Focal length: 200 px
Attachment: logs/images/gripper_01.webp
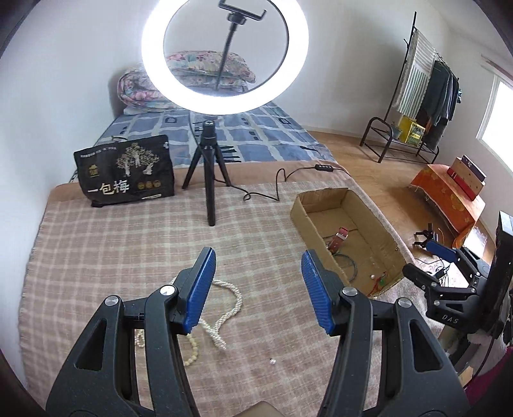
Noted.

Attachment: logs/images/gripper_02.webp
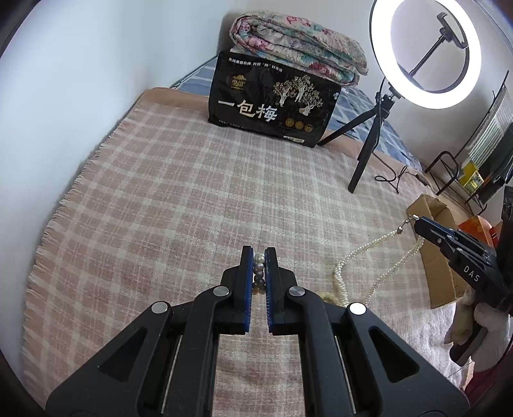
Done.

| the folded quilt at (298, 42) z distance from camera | 716 millimeters |
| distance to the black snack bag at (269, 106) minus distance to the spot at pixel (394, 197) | -61 millimeters |
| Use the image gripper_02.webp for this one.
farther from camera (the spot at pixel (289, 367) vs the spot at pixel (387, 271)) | the spot at pixel (387, 271) |
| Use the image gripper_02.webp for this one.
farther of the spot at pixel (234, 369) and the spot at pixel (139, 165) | the spot at pixel (139, 165) |
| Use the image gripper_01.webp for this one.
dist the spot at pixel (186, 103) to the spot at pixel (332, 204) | 400 millimeters |
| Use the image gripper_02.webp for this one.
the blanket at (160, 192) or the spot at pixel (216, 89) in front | the blanket at (160, 192) |
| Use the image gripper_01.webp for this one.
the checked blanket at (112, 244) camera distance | 309 millimeters |
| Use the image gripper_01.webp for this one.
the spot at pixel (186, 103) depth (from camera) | 276 millimeters |
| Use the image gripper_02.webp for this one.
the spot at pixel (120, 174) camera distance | 233 millimeters |
